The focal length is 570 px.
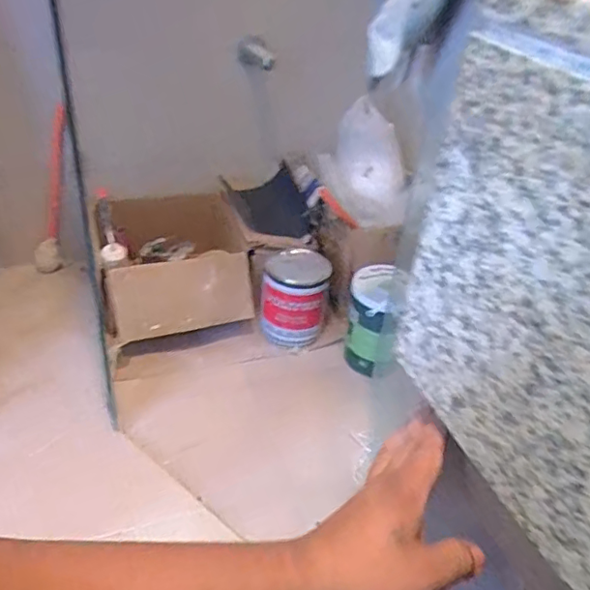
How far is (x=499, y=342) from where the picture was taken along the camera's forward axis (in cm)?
31.3

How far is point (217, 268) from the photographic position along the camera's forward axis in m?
1.40

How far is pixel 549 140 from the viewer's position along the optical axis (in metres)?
0.26

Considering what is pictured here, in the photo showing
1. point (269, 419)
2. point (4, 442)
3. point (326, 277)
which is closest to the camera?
point (4, 442)

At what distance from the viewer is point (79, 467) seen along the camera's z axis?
1080mm

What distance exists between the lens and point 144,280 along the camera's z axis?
136.1 centimetres

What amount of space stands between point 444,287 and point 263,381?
1017mm

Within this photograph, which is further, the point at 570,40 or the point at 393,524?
the point at 393,524

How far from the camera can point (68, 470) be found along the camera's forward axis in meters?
1.07

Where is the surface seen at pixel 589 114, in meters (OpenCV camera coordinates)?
(0.123, -0.075, 0.237)

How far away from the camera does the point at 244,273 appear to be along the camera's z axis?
141.5 cm

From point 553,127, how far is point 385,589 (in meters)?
0.26

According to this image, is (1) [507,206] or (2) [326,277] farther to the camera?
(2) [326,277]

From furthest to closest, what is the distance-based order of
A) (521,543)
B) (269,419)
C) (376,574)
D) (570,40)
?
1. (269,419)
2. (521,543)
3. (376,574)
4. (570,40)

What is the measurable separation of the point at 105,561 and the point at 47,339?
45.09 inches

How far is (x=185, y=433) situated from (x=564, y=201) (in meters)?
1.04

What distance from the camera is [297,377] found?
1357mm

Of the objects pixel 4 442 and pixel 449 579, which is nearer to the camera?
pixel 449 579

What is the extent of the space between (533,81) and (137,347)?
1.22 meters

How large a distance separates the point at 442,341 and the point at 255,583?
18.5cm

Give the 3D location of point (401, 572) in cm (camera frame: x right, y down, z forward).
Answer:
(6.2, 16.1, 32.9)

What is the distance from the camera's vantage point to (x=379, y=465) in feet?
1.32

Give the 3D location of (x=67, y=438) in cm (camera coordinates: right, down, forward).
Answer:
(-44.5, 28.1, 110.7)
